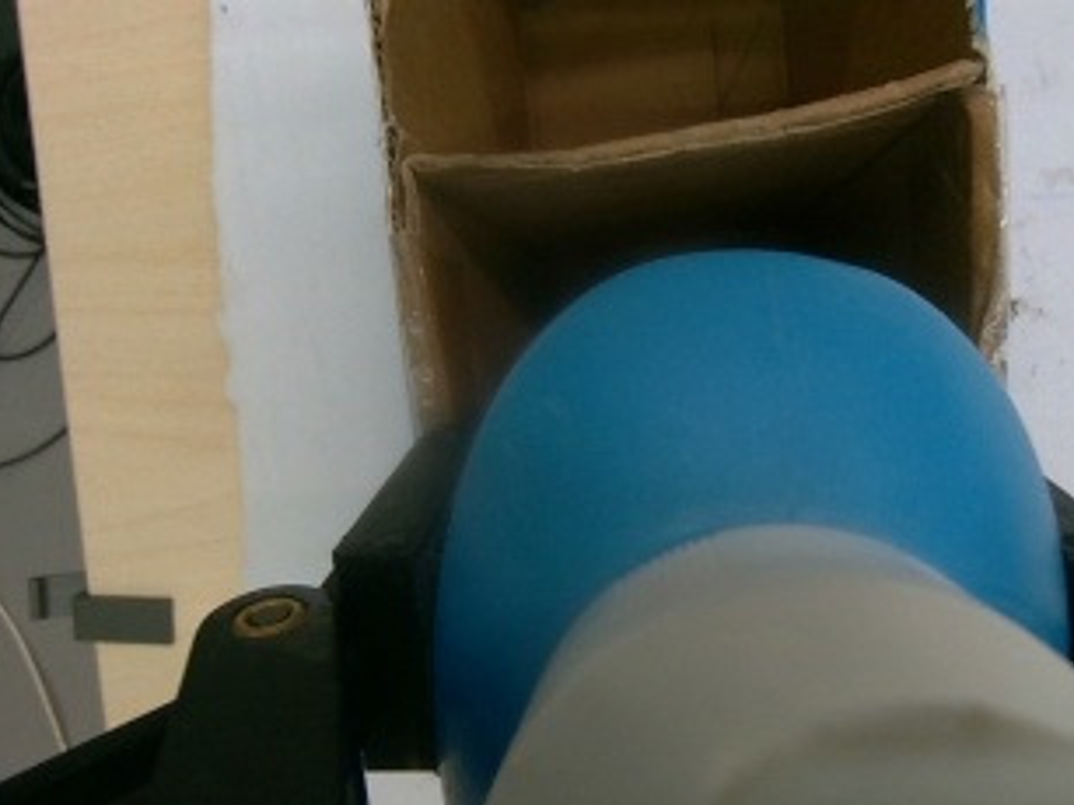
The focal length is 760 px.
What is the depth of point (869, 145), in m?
0.14
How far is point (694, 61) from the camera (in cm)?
27.4
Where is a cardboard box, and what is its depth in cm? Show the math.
Pixel: (585, 169)
Endpoints: (394, 214), (994, 164)
Span in the image = sqrt((994 - 394)^2 + (214 - 164)^2) = 602 px
Physical span: about 9.7 cm
Depth = focal length * physical span / span in the image = 760 * 9.7 / 602 = 12.2 cm
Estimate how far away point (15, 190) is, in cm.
84.4
